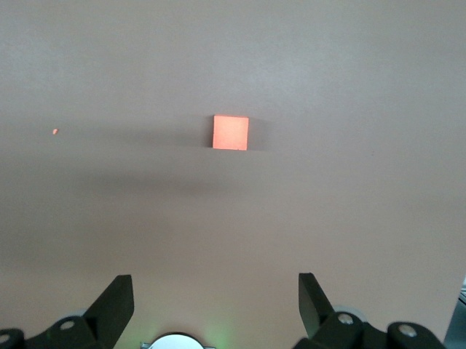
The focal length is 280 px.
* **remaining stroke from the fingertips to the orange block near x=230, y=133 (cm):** 36.6
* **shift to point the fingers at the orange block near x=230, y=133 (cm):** 0.6 right and 9.5 up
